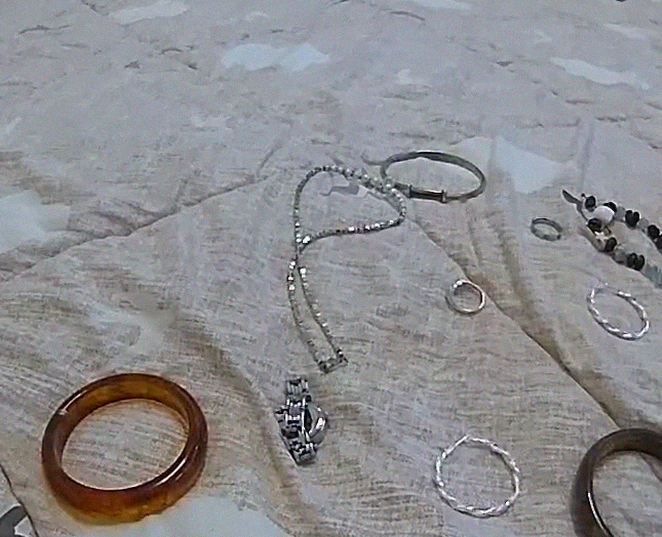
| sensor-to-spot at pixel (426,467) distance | 25.4 cm |
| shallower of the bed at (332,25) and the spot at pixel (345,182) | The spot at pixel (345,182) |
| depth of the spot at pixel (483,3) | 84.8 cm |
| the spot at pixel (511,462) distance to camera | 26.0 cm |
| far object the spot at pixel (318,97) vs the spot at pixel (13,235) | The spot at pixel (318,97) |
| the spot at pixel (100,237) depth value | 34.8 cm |
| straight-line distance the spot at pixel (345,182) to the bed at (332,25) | 35.4 cm |
